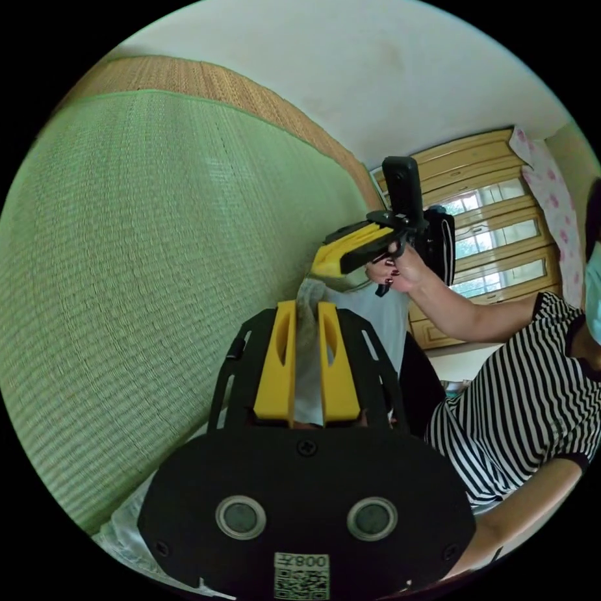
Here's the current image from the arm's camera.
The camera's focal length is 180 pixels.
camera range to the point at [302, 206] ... 0.387 metres.
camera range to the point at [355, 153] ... 1.165 metres.
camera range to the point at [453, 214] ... 1.349 metres.
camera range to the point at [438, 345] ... 1.962 metres.
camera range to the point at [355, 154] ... 1.201 metres.
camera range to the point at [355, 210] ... 0.698 metres.
